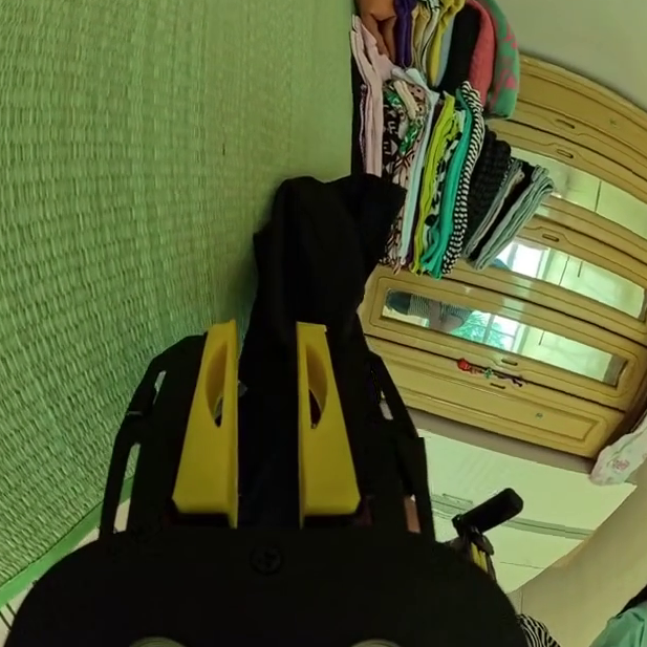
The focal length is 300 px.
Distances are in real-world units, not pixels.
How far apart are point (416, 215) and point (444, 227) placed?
0.244 feet

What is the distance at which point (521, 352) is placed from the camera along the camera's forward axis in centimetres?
184.1

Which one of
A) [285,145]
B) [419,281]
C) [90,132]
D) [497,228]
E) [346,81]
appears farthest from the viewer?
[419,281]

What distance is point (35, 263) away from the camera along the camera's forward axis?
0.314 feet

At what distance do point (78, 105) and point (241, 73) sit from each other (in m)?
0.173

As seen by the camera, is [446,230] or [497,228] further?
[497,228]

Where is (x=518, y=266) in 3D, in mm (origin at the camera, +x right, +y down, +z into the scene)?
(1259, -363, 1685)

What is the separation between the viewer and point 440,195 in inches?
27.01

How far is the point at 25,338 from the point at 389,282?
2061 millimetres

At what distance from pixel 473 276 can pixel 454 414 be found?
1023 millimetres

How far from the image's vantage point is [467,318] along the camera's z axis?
1927 millimetres

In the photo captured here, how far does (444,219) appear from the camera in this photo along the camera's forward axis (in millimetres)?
697

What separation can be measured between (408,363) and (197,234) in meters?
2.069

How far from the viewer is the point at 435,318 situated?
6.614 ft

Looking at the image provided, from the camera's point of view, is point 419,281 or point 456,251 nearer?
point 456,251

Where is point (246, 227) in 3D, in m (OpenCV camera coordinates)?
(-0.074, -0.098, 0.281)

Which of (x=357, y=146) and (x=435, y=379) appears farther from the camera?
(x=435, y=379)

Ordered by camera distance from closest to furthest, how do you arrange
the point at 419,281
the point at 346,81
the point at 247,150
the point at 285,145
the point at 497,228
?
1. the point at 247,150
2. the point at 285,145
3. the point at 346,81
4. the point at 497,228
5. the point at 419,281

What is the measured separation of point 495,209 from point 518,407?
1.489 meters

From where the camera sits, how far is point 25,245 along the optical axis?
8.8 centimetres

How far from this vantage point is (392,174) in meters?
0.670

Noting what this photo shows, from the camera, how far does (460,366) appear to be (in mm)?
2000

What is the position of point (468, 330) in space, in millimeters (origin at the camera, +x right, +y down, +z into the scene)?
(1007, 41, 1949)
